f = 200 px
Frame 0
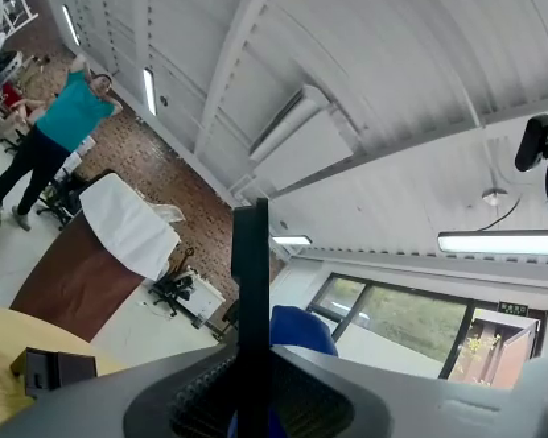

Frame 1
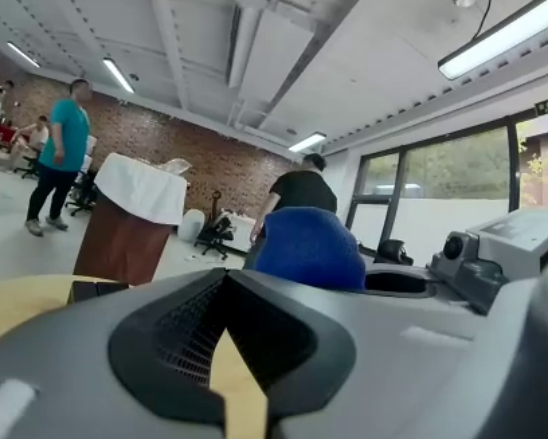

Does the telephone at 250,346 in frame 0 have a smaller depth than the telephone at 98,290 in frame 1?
yes

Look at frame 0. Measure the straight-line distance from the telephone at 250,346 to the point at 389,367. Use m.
2.95 metres

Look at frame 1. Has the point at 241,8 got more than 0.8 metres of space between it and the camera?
yes

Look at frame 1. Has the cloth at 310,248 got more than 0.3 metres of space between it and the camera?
no

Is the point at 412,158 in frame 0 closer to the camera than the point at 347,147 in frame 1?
yes

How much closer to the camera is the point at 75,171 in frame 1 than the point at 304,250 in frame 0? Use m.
3.40 metres

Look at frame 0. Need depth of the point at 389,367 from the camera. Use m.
1.93 metres

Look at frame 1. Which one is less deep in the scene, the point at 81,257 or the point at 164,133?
the point at 81,257

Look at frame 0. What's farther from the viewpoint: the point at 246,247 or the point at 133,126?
the point at 133,126

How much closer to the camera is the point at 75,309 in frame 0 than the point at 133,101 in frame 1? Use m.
2.95 metres

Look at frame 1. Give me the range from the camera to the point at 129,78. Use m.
2.86 metres

